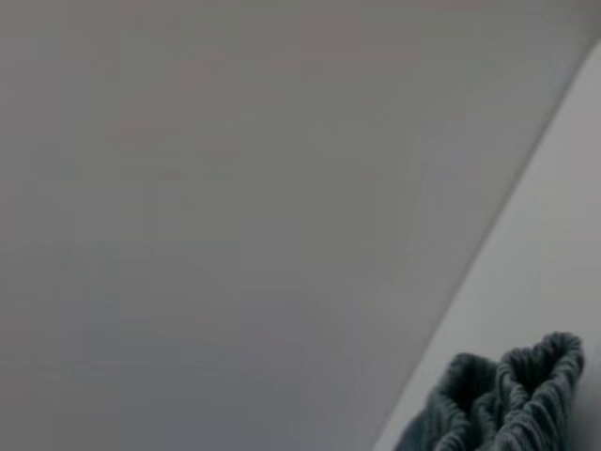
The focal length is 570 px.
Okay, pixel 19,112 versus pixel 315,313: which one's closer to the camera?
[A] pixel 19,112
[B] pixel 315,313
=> A
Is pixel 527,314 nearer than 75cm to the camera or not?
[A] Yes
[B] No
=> A
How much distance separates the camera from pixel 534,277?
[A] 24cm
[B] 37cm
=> B
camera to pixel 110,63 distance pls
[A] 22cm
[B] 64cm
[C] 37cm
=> C
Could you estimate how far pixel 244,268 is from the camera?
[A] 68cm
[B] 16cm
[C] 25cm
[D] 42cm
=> D
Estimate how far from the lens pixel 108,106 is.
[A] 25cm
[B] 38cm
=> B
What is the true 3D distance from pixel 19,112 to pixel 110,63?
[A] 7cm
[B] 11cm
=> A
